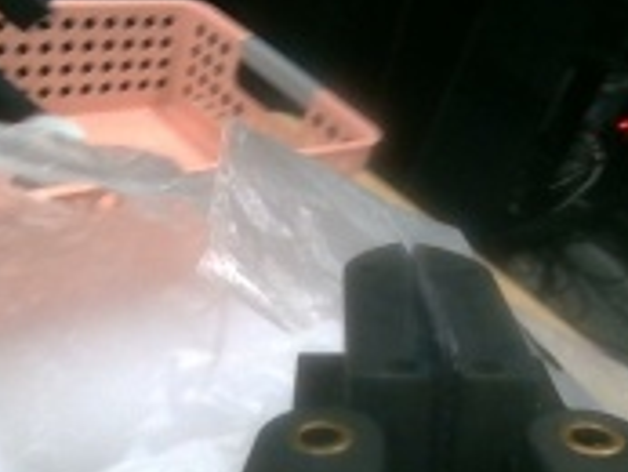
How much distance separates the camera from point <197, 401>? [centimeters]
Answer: 37.5 cm.
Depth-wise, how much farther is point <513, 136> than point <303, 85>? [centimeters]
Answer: 107.6 cm.
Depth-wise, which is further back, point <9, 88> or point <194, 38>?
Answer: Point <194, 38>.
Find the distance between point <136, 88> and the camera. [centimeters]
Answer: 59.0 cm.
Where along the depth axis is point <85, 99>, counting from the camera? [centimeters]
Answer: 56.8 cm.
